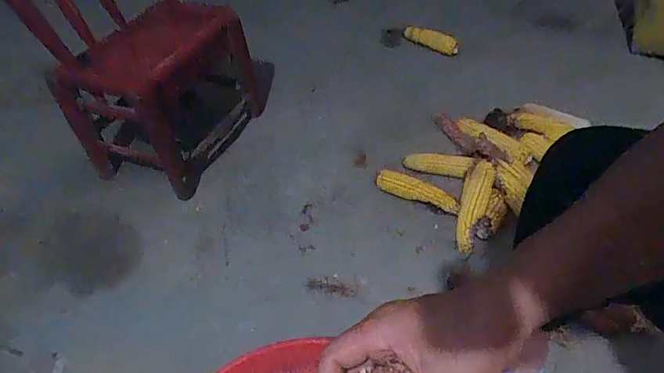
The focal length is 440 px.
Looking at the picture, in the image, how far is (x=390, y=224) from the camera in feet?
3.072

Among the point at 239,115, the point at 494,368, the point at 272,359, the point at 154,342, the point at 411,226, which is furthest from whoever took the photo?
the point at 239,115

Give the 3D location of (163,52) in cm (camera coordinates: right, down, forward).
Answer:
(-41.7, -33.2, 108.2)

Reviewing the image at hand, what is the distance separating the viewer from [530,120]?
1077 mm

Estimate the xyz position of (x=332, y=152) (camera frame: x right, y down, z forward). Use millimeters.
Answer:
(1, -84, 1072)

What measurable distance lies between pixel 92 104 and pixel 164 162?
0.196 metres

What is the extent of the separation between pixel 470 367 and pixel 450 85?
88.9 cm

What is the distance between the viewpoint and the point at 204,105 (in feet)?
4.012

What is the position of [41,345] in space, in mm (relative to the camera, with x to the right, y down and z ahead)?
(-537, 294, 809)

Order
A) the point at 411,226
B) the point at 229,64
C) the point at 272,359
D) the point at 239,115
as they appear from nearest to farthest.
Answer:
the point at 272,359, the point at 411,226, the point at 229,64, the point at 239,115

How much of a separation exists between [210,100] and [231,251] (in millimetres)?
493

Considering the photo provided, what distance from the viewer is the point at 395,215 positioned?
0.947 m

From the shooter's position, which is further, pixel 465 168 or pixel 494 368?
pixel 465 168

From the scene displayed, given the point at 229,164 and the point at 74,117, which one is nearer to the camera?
the point at 74,117

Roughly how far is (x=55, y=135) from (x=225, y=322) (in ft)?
1.953

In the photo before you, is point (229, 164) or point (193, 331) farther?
point (229, 164)

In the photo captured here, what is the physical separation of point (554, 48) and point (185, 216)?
3.260 feet

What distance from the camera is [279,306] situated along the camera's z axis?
0.829 meters

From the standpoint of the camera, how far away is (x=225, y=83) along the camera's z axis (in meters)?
1.127

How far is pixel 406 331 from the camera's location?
0.258 m

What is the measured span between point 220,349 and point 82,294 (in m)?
0.306

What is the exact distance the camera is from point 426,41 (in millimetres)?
1239

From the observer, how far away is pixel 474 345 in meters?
0.247
